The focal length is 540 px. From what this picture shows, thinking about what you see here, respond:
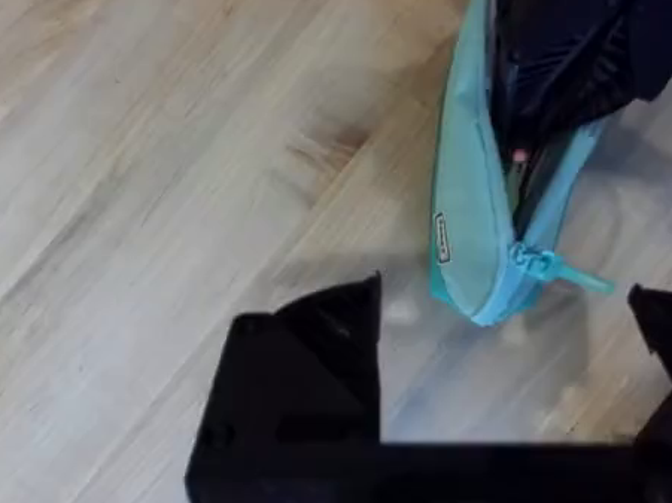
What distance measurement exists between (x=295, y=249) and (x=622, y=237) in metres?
0.243

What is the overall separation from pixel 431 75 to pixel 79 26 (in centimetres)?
27.8

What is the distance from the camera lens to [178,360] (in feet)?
1.363

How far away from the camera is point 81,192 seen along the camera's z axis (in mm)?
434

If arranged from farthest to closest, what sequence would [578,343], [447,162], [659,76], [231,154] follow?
[231,154]
[578,343]
[447,162]
[659,76]

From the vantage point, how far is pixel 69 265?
0.431 m

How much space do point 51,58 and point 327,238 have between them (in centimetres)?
25.9

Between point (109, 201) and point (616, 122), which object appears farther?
point (109, 201)

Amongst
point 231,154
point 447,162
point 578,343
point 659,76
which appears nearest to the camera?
point 659,76

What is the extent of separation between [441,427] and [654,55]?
0.274 meters

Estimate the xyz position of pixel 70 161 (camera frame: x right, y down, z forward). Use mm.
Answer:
(-202, -69, 437)

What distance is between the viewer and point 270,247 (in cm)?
41.4

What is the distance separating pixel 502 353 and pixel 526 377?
0.080ft

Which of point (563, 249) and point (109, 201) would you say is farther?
point (109, 201)

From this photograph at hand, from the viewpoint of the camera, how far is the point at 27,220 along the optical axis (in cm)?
43.8

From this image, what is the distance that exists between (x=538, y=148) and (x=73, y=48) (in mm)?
362

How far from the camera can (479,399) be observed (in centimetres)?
38.8

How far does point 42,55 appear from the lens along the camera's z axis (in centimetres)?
44.7

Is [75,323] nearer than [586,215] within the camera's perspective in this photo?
No

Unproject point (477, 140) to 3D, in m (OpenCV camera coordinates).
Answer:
(0.084, -0.066, 0.315)

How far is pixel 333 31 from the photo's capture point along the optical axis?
422 mm

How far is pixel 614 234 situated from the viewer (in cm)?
38.6

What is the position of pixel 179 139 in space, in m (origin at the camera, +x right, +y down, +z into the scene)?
(-0.119, -0.086, 0.429)
